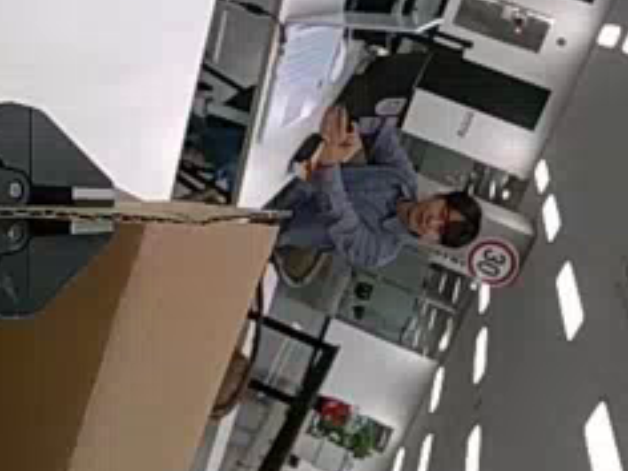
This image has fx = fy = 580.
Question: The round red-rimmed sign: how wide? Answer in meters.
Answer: 0.40

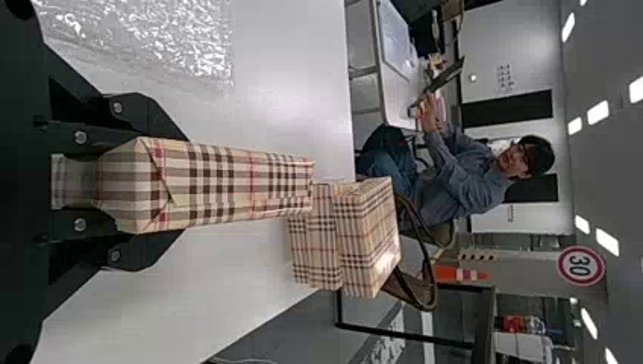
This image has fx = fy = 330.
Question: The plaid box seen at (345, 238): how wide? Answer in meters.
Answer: 0.13

